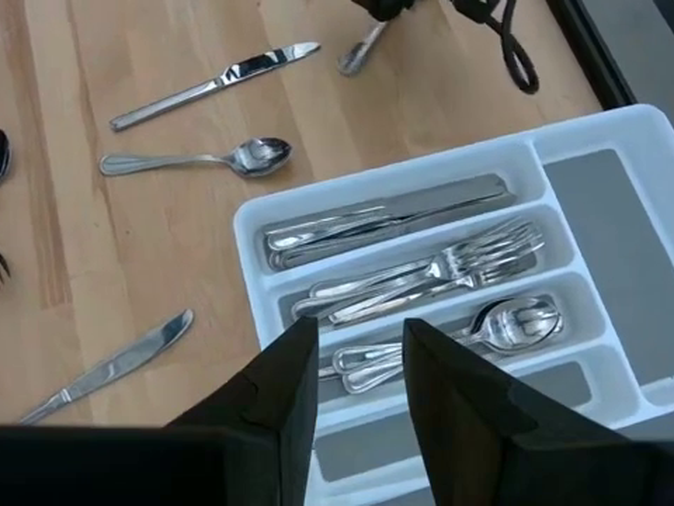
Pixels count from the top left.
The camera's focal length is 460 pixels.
distance to the spot at x=367, y=236 minus distance to the spot at x=514, y=436	34 cm.
the spot at x=514, y=436 distance from the spot at x=523, y=189	39 cm.
the spot at x=135, y=135 distance to camera	43 cm.
estimated depth of the spot at x=670, y=174	41 cm.
distance from the spot at x=367, y=236 to the spot at x=135, y=135	24 cm.
the spot at x=664, y=207 camera depth	42 cm.
